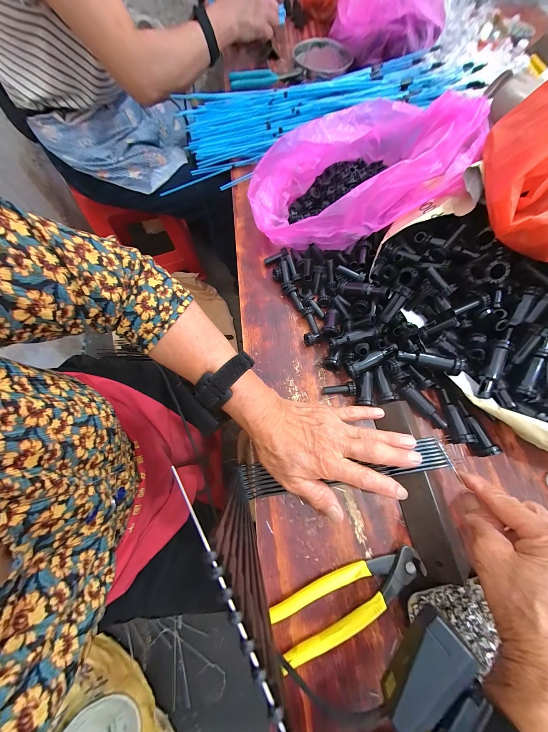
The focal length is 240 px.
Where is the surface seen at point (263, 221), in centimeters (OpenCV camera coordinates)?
(-1.6, -20.7, 34.7)

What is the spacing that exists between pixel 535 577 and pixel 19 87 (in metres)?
1.121

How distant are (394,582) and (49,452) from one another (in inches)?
12.84

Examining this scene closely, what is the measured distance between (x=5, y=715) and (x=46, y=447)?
0.467 ft

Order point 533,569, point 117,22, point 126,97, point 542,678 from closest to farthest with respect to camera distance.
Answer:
point 542,678
point 533,569
point 117,22
point 126,97

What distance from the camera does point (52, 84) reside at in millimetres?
530

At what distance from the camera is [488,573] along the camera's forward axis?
7.27 inches

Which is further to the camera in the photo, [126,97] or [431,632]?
[126,97]

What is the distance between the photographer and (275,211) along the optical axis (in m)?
0.381

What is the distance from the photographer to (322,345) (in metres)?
0.333

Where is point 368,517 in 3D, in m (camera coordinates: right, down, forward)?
(0.104, 0.167, 0.267)

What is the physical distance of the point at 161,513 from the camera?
1.291 feet

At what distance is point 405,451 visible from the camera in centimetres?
25.2

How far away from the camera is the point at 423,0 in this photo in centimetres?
47.0

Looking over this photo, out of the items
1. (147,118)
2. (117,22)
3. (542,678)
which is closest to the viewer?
(542,678)

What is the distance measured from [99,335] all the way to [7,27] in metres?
0.868

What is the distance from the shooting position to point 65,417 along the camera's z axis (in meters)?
0.193

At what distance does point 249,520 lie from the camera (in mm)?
264

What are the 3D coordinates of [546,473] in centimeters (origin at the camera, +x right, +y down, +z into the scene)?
(31.9, 12.5, 28.4)

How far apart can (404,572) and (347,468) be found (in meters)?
0.118

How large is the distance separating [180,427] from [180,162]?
800 mm

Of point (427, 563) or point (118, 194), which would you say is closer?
point (427, 563)

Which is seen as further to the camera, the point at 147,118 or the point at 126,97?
the point at 147,118
